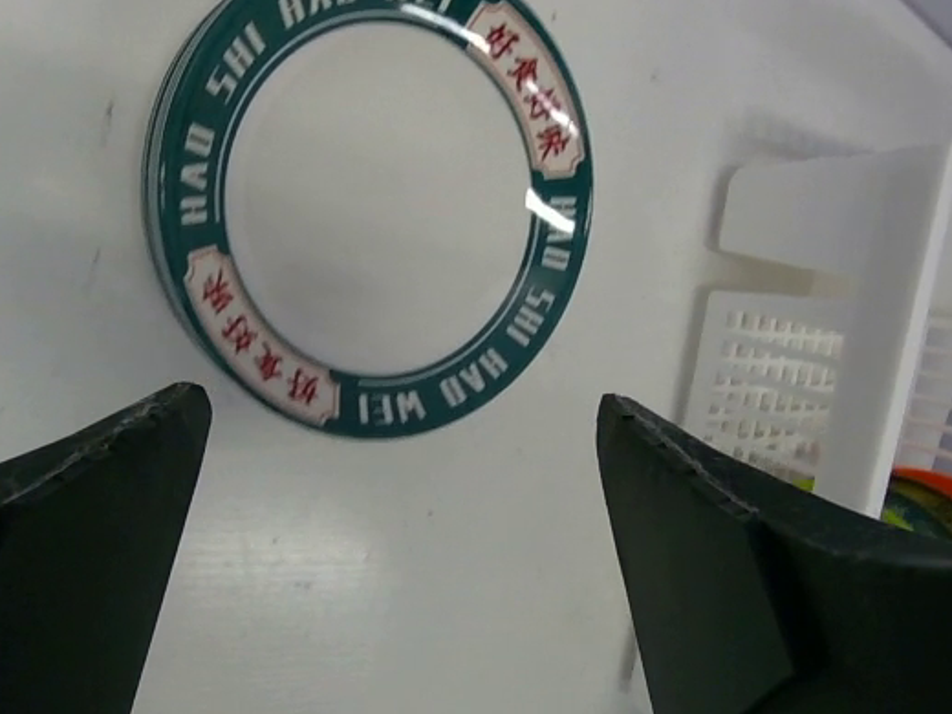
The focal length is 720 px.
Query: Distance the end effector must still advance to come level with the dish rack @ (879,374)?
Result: 0.121 meters
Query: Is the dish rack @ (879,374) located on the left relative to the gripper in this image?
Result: No
